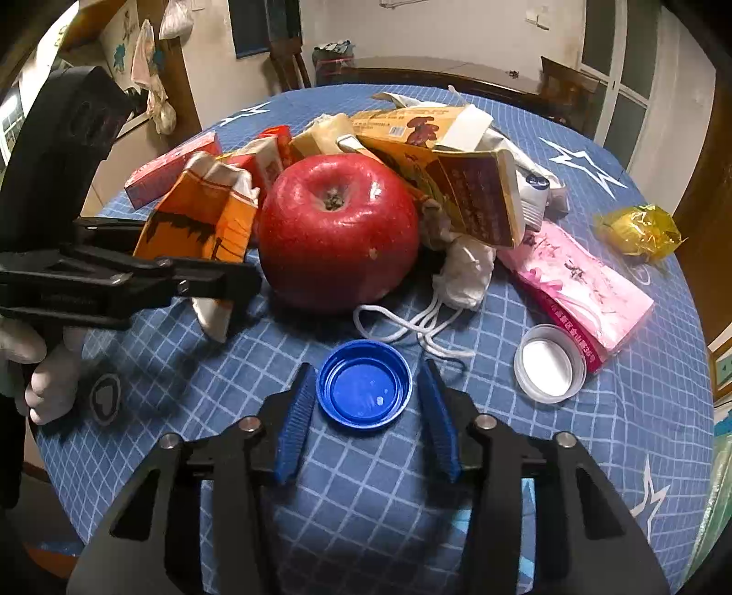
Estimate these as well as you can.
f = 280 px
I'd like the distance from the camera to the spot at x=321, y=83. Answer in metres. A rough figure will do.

Around 1.59 m

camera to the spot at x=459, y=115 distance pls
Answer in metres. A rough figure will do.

Around 0.11 m

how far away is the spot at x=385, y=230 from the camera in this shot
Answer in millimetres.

Around 111 mm

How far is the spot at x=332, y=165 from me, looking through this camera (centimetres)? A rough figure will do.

Around 12 cm

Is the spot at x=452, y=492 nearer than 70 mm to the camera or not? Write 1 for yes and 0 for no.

0

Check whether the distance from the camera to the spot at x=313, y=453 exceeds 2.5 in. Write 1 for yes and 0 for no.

1

